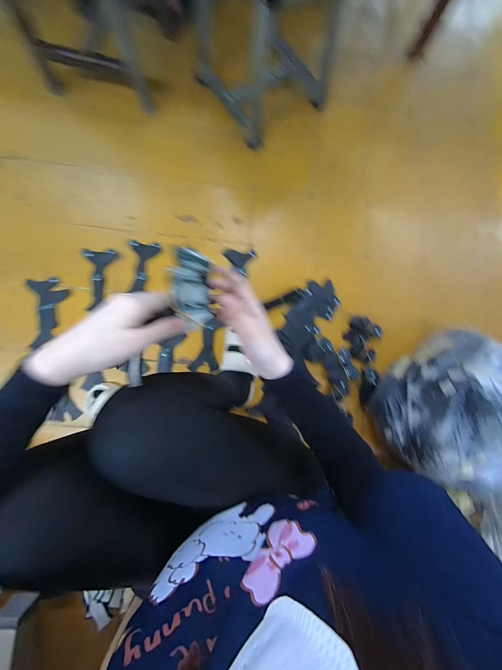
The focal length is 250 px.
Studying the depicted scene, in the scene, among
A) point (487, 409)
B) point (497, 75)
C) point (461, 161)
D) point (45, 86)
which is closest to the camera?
point (487, 409)

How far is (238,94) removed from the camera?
80.9 cm

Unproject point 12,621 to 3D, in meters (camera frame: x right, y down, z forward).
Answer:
(-0.507, 0.607, 0.544)

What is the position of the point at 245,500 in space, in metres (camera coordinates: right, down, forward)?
(-0.007, 0.237, 0.360)

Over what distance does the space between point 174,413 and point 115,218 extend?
2.363 ft

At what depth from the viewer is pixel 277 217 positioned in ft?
2.98

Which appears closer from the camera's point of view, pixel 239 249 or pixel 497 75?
pixel 239 249

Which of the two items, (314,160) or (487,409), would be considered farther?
(314,160)

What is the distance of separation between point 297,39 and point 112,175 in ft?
2.39

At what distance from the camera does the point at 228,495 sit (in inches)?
14.21

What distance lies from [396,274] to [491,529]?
27.97 inches

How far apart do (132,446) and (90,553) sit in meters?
0.12

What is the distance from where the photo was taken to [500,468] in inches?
22.10

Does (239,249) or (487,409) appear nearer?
(487,409)

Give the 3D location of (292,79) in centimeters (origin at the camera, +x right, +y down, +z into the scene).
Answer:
(14.6, -88.8, 84.5)

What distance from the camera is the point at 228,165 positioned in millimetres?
988

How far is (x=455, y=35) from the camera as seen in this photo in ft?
3.29

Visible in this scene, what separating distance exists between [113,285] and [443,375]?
920mm

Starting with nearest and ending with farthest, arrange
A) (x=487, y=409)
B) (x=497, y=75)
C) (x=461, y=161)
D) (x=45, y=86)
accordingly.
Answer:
(x=487, y=409), (x=461, y=161), (x=45, y=86), (x=497, y=75)

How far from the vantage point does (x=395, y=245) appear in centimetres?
82.5

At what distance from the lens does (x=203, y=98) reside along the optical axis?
0.87m

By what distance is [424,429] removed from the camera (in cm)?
58.4

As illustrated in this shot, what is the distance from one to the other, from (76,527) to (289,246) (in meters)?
0.79
